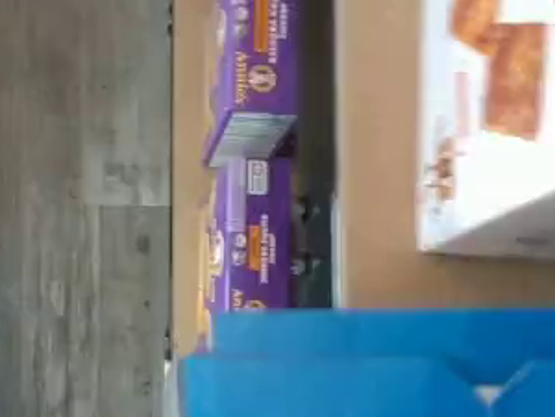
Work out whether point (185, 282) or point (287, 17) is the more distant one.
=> point (185, 282)
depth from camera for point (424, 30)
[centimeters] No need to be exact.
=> roughly 35cm
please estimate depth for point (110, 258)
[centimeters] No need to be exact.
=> roughly 104cm
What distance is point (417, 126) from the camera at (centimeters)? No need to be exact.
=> roughly 35cm
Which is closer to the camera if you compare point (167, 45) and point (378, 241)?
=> point (378, 241)
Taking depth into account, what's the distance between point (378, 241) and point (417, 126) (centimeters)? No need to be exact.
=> roughly 4cm
